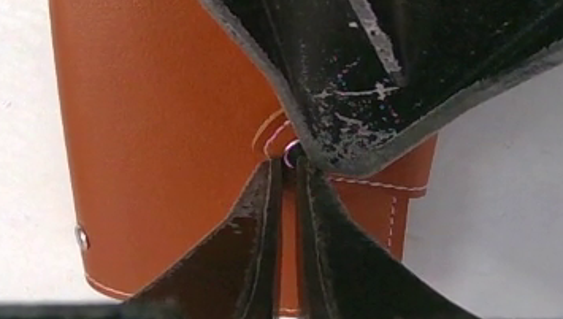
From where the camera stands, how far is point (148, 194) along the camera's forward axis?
0.158 m

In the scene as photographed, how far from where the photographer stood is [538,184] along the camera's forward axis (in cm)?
16.4

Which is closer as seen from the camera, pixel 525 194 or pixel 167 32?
pixel 167 32

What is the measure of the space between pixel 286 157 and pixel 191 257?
0.055 metres

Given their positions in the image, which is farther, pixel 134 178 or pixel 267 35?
pixel 134 178

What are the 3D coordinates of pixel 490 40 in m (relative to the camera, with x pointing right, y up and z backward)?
(0.029, 0.016, -0.091)

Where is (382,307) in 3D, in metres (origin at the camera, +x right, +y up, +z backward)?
(0.011, -0.016, -0.076)

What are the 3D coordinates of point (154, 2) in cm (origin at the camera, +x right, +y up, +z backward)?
(-2.5, 3.1, -13.1)

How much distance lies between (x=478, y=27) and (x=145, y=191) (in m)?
0.092

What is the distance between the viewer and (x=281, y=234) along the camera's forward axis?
10.2cm

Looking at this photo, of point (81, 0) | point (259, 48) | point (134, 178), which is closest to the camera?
point (259, 48)

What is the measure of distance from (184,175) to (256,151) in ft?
0.057

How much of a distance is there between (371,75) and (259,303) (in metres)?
0.045

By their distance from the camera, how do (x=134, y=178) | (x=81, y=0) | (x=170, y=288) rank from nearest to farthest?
(x=170, y=288), (x=81, y=0), (x=134, y=178)

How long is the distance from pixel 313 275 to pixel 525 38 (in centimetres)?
4.1

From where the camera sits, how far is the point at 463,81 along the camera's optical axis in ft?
0.323

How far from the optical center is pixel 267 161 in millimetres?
145

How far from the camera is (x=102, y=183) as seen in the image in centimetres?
15.8

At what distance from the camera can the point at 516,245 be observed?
0.573 feet

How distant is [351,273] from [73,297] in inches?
5.36

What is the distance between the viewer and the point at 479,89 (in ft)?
0.313

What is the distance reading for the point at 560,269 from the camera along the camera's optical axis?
6.98 inches

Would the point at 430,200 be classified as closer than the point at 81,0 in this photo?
No
